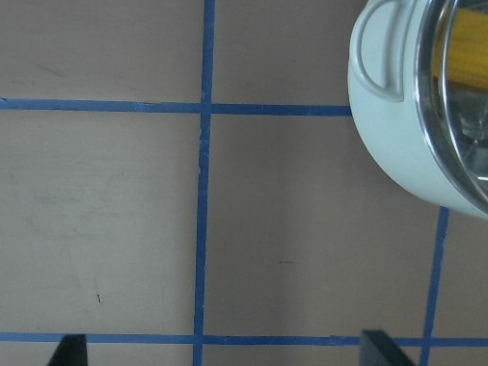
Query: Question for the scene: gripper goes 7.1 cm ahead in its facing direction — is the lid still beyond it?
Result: Yep
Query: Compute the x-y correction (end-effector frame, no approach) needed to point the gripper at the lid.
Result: Move the gripper 15.5 cm to the right and 14.8 cm up.
